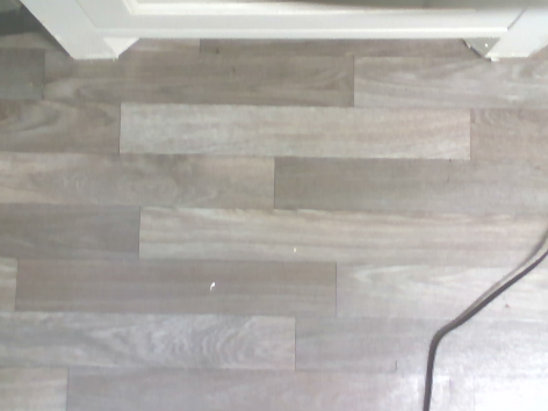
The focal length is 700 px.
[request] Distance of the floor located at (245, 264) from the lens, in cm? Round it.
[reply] ~89 cm.
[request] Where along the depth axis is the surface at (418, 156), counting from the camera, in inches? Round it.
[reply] ~35 in.
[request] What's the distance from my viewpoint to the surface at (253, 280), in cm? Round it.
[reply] ~89 cm.
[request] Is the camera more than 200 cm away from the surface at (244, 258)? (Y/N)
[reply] N.
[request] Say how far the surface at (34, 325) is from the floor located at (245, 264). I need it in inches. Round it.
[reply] ~11 in.
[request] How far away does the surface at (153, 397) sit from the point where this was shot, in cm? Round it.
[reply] ~87 cm.
